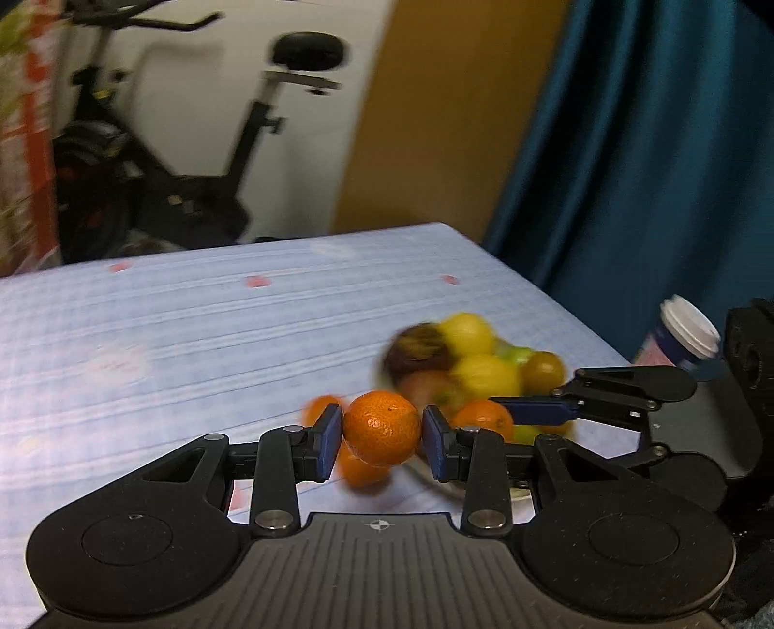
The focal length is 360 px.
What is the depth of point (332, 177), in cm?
124.5
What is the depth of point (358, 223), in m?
0.696
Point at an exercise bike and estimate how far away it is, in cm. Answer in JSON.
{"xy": [114, 186], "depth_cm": 80.2}
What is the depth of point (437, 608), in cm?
3.7
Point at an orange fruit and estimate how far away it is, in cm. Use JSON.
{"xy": [382, 426], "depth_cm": 13.0}
